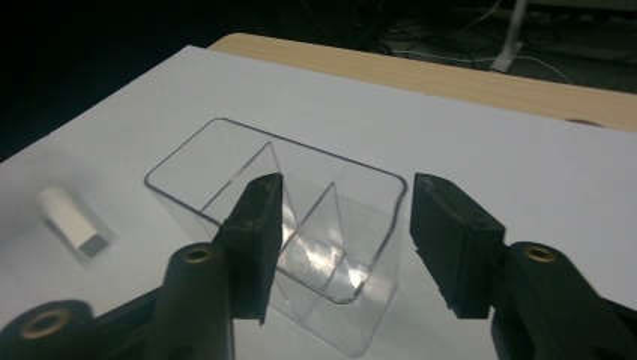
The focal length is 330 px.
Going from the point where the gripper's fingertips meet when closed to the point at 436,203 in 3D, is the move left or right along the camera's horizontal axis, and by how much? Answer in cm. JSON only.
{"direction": "right", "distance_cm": 2.2}

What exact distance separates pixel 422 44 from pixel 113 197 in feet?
5.46

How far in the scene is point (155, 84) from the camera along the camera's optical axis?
0.46 metres

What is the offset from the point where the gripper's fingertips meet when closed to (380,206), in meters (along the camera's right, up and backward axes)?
(0.022, -0.007, -0.050)

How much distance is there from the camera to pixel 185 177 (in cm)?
19.3

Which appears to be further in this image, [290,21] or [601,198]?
[290,21]

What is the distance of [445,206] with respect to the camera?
0.267 feet

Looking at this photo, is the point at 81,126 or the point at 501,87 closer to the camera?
the point at 501,87

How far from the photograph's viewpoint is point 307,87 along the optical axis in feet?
1.30

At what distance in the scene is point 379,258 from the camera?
14.1 centimetres

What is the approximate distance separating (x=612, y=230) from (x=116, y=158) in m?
0.45

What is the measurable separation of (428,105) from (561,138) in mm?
119

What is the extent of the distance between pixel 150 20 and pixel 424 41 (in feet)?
4.42

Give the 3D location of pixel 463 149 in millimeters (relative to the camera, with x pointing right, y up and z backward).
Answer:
(130, 27, -290)

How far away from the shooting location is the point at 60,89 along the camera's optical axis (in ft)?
1.71

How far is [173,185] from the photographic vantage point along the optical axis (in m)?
0.19

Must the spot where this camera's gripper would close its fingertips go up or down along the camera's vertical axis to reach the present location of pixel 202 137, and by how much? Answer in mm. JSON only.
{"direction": "up", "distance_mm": 32}

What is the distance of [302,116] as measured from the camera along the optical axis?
0.36 meters

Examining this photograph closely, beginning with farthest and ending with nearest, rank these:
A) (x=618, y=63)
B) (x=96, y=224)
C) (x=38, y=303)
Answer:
(x=618, y=63), (x=96, y=224), (x=38, y=303)

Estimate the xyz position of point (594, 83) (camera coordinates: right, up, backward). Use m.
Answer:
(1.092, 0.381, -1.281)

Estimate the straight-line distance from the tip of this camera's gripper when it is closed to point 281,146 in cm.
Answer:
8.0

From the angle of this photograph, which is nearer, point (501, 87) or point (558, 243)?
point (558, 243)

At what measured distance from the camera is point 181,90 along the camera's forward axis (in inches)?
17.44

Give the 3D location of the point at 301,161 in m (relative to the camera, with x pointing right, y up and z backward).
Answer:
(-0.009, 0.010, -0.181)

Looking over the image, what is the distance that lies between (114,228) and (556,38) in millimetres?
1923

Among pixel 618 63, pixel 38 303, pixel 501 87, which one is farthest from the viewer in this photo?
pixel 618 63

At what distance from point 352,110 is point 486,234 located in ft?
0.97
